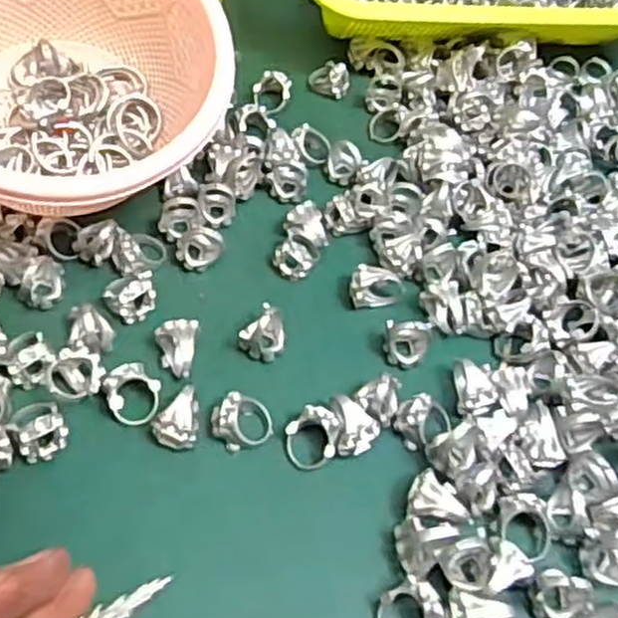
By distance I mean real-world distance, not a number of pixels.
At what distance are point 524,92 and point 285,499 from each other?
27.8 centimetres

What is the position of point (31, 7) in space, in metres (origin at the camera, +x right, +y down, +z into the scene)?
(-0.146, -0.159, 0.377)

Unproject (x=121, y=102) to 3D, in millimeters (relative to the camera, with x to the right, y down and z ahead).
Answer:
(-99, -110, 388)

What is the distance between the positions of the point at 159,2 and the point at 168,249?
127 mm

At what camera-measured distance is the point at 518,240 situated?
1.349ft

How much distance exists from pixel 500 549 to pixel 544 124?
0.856ft

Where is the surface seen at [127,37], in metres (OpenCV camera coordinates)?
(-0.099, -0.149, 0.394)

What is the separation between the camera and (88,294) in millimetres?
375

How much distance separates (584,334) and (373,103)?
19.2cm

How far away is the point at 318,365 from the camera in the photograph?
0.373 meters

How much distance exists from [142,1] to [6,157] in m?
0.106

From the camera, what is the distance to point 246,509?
1.108 feet

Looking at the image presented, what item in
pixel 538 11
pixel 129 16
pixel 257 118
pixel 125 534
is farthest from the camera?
pixel 538 11

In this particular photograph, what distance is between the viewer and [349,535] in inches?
13.18

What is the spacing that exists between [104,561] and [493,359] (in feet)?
0.654

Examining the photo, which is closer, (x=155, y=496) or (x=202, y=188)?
(x=155, y=496)

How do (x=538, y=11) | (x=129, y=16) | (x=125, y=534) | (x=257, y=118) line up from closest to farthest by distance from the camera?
1. (x=125, y=534)
2. (x=129, y=16)
3. (x=257, y=118)
4. (x=538, y=11)

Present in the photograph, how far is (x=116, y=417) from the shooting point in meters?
0.343

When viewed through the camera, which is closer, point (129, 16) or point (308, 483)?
point (308, 483)

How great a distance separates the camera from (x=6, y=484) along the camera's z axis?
0.327 meters

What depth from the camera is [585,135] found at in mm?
451

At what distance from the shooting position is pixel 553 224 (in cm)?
41.9
